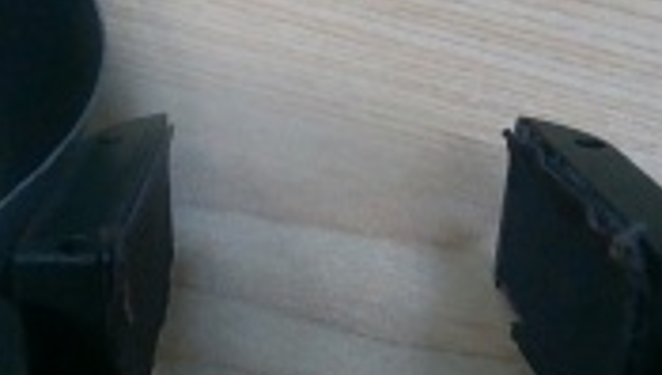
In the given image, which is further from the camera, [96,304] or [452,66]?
[452,66]

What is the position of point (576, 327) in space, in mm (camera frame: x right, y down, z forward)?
(23, 13, 80)

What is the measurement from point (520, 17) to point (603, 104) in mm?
19

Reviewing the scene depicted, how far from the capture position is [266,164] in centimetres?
11.8

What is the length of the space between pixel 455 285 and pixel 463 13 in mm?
47

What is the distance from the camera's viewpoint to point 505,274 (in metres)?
0.11

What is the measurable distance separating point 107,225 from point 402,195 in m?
0.06

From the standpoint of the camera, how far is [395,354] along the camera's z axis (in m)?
0.11

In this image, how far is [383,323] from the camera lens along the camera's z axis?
10.9 cm

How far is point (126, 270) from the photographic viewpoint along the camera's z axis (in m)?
0.07

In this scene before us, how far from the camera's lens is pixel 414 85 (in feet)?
0.42

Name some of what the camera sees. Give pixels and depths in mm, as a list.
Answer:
- black strap [5,5]: 115 mm

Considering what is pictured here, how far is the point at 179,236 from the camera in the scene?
112mm

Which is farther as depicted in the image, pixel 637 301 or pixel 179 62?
pixel 179 62

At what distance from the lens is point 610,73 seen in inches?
5.15

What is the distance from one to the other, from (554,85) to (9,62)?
81mm

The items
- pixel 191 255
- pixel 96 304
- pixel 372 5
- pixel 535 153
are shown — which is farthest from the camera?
pixel 372 5

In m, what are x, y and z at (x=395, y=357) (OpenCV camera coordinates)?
(0.008, 0.022, 0.107)
